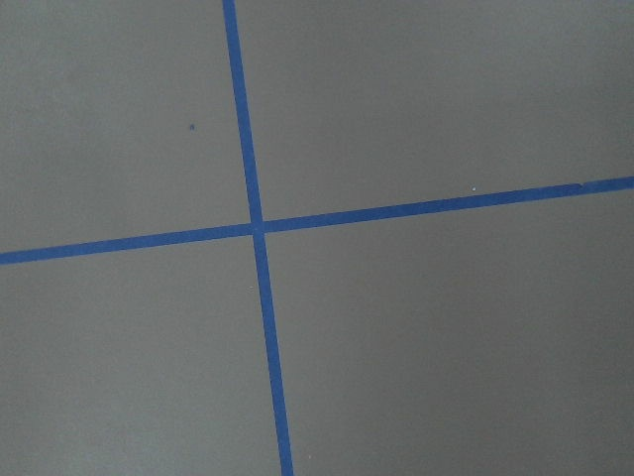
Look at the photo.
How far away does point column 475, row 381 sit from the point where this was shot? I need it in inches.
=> Roughly 15.2 inches.
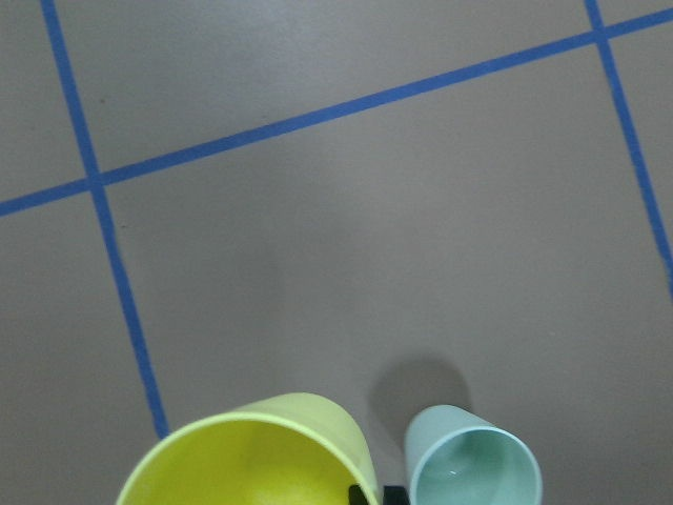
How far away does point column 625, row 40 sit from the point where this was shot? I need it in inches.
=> Roughly 15.0 inches.
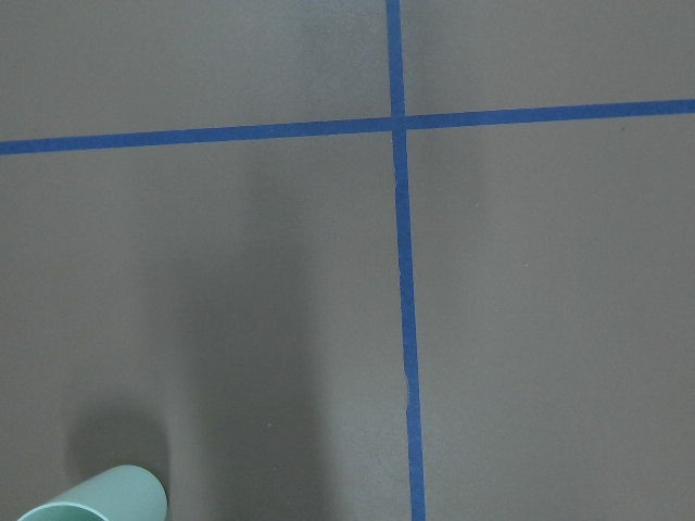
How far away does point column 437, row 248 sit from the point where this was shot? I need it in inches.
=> Roughly 14.2 inches.
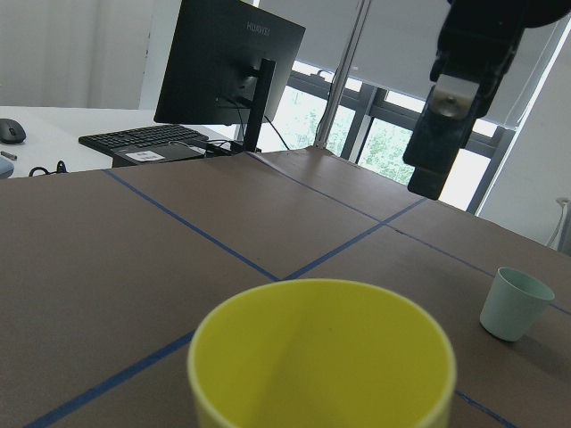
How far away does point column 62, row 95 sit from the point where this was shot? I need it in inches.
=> Roughly 94.0 inches.
